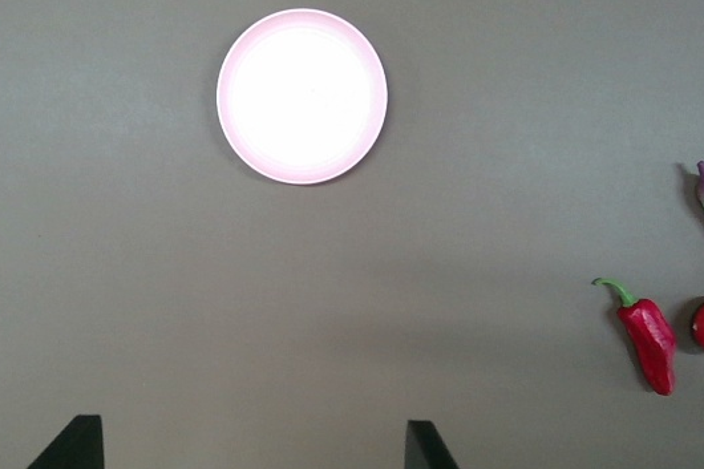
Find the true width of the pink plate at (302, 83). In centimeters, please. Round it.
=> 20
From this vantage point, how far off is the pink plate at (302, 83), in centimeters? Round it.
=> 61
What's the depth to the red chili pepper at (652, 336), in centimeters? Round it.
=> 63
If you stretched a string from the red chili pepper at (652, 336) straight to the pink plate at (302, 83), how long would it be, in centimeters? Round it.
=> 53
